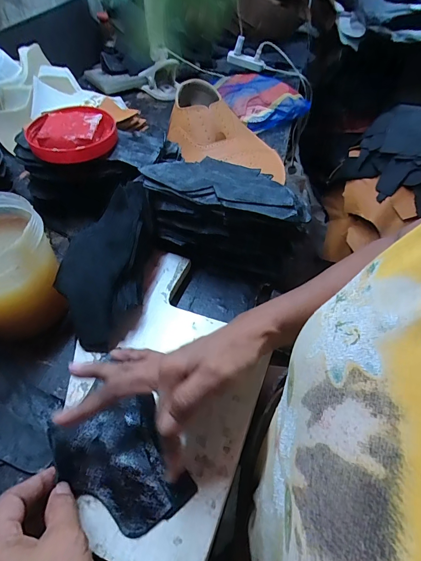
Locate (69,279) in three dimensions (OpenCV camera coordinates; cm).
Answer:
(-15.5, -0.2, 36.7)

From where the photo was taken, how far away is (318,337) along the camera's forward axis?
205mm

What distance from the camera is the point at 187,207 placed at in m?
0.397

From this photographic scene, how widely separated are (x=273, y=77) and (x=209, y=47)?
22.4cm

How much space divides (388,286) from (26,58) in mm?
827

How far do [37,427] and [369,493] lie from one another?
30.3 centimetres

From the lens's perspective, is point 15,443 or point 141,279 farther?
point 141,279

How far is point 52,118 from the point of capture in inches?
18.55

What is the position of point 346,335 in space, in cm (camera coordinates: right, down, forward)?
(7.6, 3.0, 18.6)

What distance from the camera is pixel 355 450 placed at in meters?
0.157

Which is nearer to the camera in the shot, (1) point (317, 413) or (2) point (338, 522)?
(2) point (338, 522)

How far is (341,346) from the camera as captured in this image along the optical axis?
18.5cm

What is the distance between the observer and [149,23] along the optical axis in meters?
0.766

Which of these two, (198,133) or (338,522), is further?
(198,133)

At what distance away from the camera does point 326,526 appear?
153 millimetres

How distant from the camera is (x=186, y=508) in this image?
26.5cm

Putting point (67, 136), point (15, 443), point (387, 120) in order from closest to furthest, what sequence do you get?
point (15, 443), point (67, 136), point (387, 120)

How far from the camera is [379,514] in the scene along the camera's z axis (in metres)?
0.138

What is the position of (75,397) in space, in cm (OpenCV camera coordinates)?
(-13.0, 11.3, 32.4)

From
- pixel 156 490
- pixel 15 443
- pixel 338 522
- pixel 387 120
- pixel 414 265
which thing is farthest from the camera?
pixel 387 120

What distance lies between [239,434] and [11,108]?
0.732 metres

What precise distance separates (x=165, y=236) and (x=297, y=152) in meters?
1.087

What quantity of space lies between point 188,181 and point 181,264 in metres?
0.105
